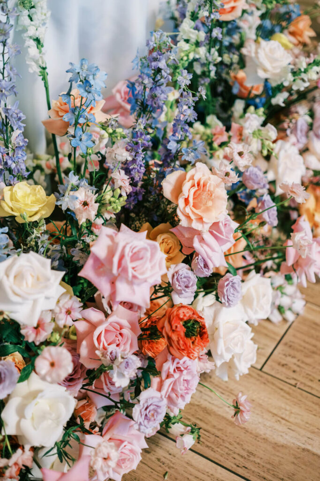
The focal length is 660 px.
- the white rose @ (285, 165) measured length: 3.5 in
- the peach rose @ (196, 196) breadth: 3.2 in
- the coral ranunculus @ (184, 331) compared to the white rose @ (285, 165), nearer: the coral ranunculus
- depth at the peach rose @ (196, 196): 32.9 in
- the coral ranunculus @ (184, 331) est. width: 2.7 in
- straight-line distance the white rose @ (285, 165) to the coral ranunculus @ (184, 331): 17.8 in
